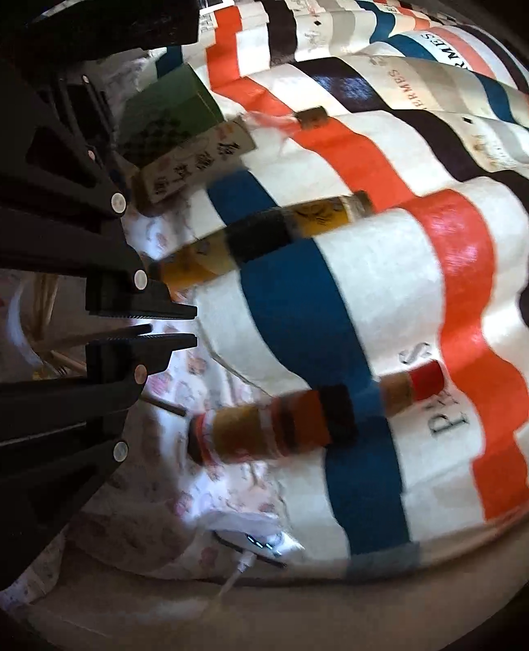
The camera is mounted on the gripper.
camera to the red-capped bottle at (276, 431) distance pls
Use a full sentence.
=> From the lens, the red-capped bottle at (276, 431) is about 20.6 cm away.
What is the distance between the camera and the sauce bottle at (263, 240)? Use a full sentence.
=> The z-distance from the camera to the sauce bottle at (263, 240) is 22.3 cm.
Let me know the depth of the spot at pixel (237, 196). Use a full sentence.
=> From the viewpoint of this photo, the spot at pixel (237, 196) is 26.9 cm away.
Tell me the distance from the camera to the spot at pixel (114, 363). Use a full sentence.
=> The distance from the camera to the spot at pixel (114, 363) is 7.3 cm.
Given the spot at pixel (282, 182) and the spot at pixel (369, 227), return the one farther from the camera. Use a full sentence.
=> Depth comparison of the spot at pixel (282, 182) and the spot at pixel (369, 227): the farther is the spot at pixel (282, 182).
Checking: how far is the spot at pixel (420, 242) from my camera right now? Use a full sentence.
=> From where the picture was taken, the spot at pixel (420, 242) is about 14.0 cm away.
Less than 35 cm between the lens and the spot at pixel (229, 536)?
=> Yep
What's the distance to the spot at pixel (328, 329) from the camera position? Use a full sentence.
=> The image puts the spot at pixel (328, 329) at a depth of 17.2 cm.
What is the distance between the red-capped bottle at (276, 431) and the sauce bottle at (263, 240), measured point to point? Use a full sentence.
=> The actual distance between the red-capped bottle at (276, 431) and the sauce bottle at (263, 240) is close to 17.3 cm.
